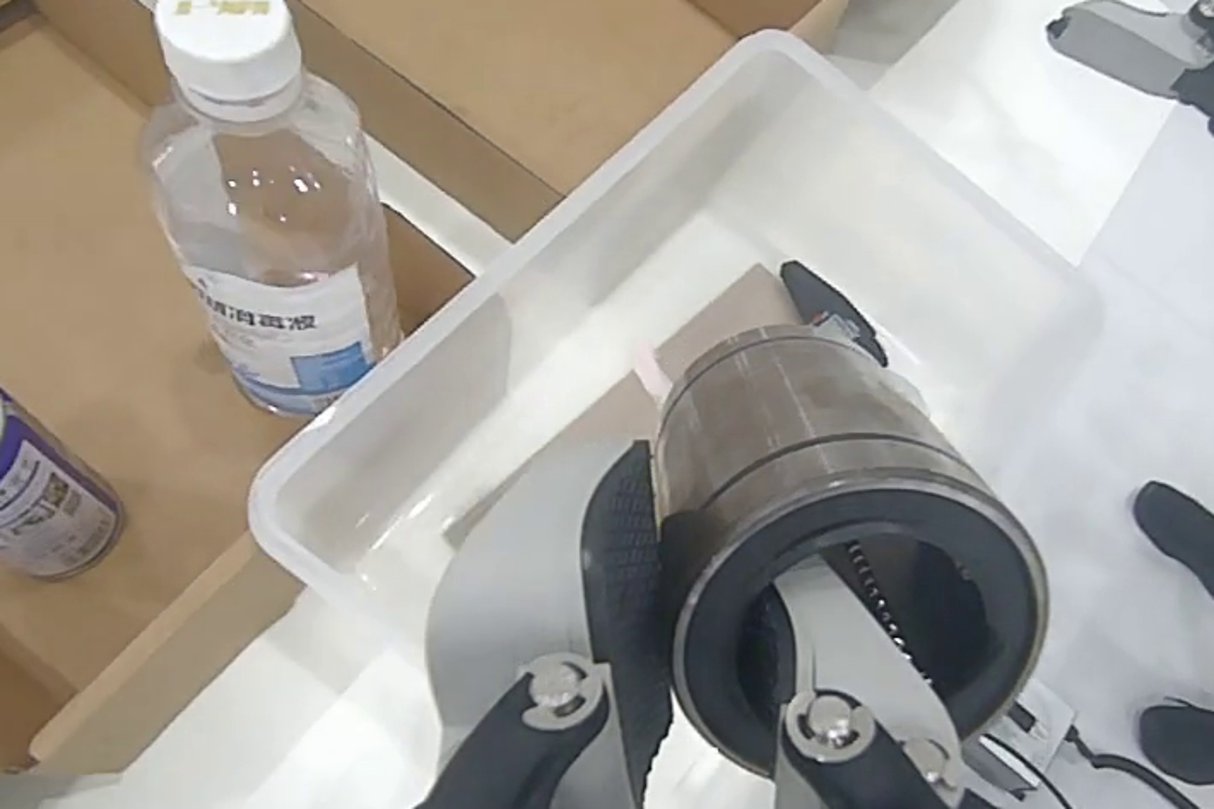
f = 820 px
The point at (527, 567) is 24 centimeters above the table.
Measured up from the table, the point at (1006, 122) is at 0 centimeters.
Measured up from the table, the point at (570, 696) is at 25 centimeters.
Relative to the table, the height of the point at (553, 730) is 25 centimeters.
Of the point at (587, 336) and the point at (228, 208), the point at (587, 336) is lower.
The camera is 35 centimeters above the table.
